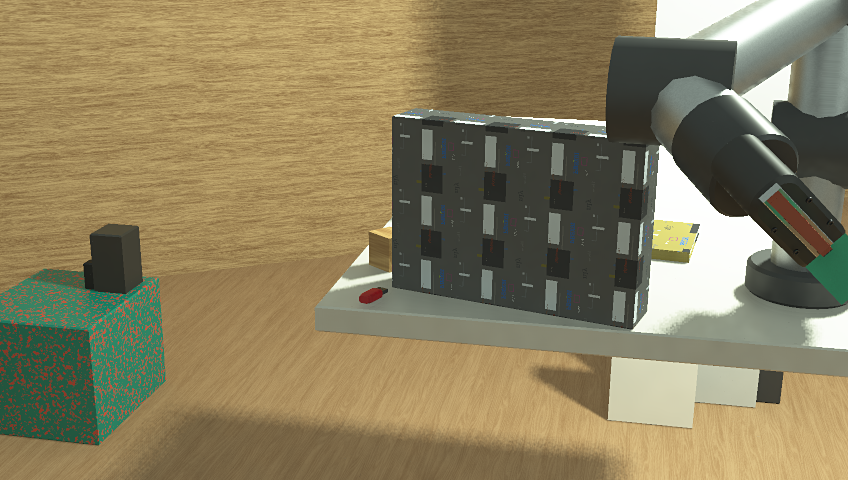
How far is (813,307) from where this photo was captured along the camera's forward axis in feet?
3.77

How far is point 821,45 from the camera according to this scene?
1110mm

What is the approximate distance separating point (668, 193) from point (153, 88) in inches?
97.15

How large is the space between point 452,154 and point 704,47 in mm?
336

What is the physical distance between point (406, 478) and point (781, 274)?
1.51 meters

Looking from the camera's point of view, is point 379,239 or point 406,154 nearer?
point 406,154

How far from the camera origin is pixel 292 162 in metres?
3.93

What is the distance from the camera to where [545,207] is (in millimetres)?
1096

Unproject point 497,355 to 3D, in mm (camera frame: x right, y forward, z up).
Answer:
(222, 3197, -349)

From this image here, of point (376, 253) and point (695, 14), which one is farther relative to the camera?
point (695, 14)

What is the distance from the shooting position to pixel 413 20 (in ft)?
12.98

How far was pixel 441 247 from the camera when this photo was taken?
116.4 centimetres

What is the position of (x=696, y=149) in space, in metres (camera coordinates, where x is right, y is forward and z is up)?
(0.207, 0.806, 0.069)

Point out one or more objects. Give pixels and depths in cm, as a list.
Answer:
- USB stick [372,295]: 115.5 cm
- cube [833,269]: 69.9 cm

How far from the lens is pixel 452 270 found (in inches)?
45.87

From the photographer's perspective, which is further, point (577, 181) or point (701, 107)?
point (577, 181)

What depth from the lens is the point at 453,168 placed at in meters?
1.13

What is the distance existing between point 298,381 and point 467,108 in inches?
60.98
